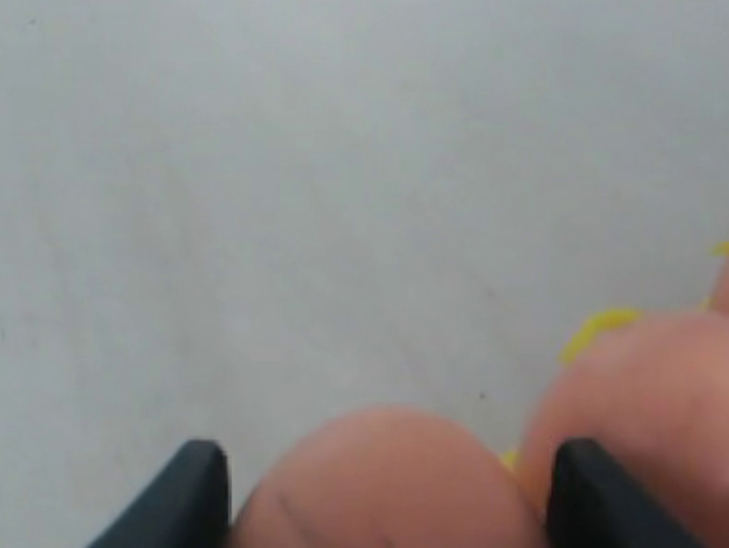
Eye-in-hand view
At what distance from the camera does the surface at (662, 333) appear, in centimetres?
Roughly 12.8 centimetres.
At what distance from the camera does the surface at (457, 464) appear, in centimetres?
Roughly 10.1 centimetres.
At what distance from the camera does the surface at (486, 43) appear, in centimetres?
Roughly 33.7 centimetres.
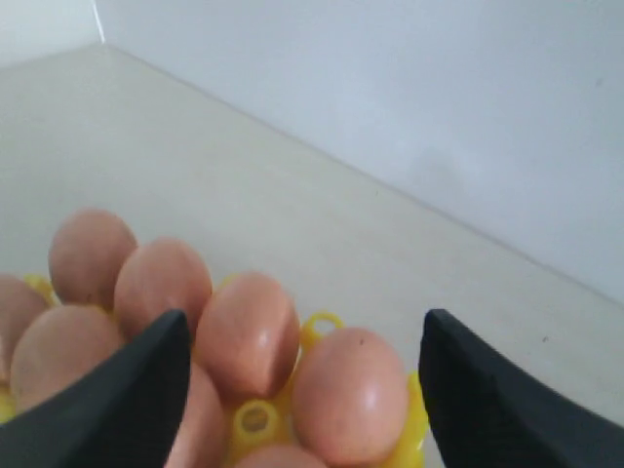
At what distance from the camera does the surface at (164, 315) appear, in centimetres?
Roughly 11.3 centimetres.
At what distance from the camera does the surface at (364, 325) appear, in centimetres?
Roughly 26.8 centimetres.
At what distance from the camera does the surface at (305, 58) appear, in centimetres?
Roughly 37.8 centimetres.
